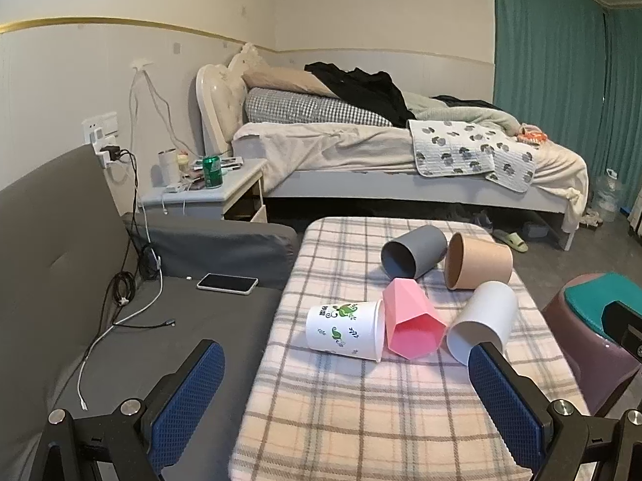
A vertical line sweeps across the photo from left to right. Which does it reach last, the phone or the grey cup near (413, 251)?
the grey cup
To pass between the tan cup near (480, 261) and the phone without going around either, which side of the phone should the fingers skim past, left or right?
right
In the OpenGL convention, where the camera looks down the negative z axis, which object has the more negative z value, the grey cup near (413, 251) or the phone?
the phone
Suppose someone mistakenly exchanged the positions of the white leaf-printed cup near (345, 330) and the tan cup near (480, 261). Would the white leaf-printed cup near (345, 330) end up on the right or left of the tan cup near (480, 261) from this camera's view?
right
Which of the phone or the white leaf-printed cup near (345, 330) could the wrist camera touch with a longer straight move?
the phone
